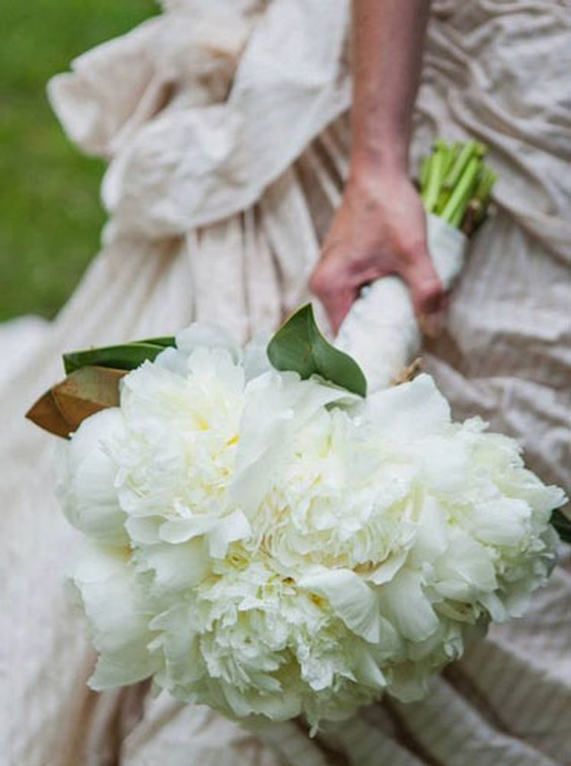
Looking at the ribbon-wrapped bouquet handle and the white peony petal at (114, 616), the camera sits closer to the white peony petal.
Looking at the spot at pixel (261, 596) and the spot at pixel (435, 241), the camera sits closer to the spot at pixel (261, 596).
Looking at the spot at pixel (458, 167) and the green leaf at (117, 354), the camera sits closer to the green leaf at (117, 354).
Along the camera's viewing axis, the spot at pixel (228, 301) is 119.6 cm out.
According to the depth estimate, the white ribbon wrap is 109.8 cm from the camera.
